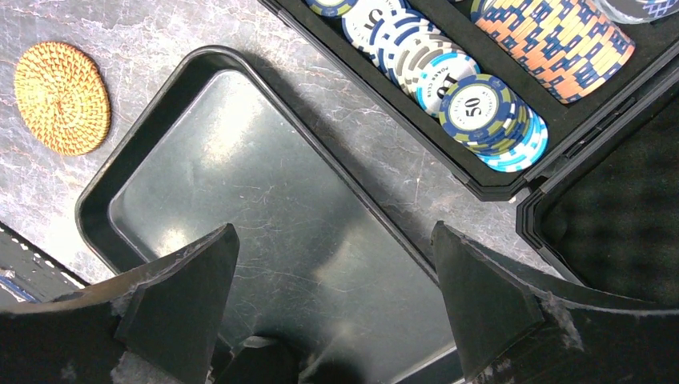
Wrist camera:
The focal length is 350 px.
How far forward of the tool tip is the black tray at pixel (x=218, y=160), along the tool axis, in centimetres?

13.1 centimetres

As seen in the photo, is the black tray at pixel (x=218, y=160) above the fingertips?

yes

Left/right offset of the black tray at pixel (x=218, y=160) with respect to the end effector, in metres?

0.103 metres to the left

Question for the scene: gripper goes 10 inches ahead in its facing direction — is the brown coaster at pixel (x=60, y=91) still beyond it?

no

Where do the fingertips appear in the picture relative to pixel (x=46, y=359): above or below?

above

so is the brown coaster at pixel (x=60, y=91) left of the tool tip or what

yes

